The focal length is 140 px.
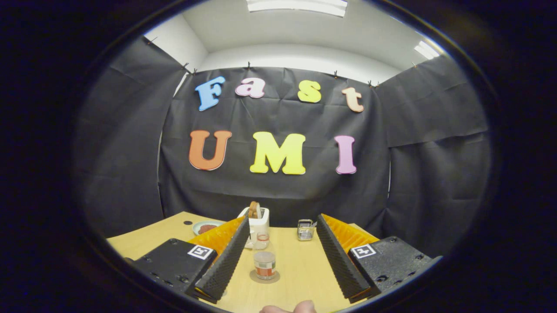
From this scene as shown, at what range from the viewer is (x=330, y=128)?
967 mm

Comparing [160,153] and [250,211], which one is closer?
[250,211]

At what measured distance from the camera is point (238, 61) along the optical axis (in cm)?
114.9

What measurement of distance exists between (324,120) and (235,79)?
0.91 meters

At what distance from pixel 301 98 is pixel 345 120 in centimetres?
39.1

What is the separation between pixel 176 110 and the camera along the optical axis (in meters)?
0.94

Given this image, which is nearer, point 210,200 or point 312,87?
point 210,200

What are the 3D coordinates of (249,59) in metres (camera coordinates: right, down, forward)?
(-0.368, -1.297, 1.152)

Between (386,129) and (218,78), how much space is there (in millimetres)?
1623

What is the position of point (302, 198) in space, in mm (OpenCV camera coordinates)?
(124, 262, 858)

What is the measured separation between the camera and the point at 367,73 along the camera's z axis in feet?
3.75

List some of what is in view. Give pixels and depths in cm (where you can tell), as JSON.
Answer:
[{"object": "white toaster", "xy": [260, 221], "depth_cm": 51.9}, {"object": "small plate", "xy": [203, 227], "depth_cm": 59.0}, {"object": "clear bottle", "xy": [264, 258]}, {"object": "round coaster", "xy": [264, 278]}, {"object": "small wire basket", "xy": [306, 229]}]

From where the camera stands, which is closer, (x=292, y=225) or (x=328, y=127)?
(x=292, y=225)

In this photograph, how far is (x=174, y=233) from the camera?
0.46 meters

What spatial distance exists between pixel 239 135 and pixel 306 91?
0.67m

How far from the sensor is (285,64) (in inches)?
44.39

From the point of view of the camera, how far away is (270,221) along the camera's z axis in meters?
0.83

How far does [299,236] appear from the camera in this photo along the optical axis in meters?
0.59
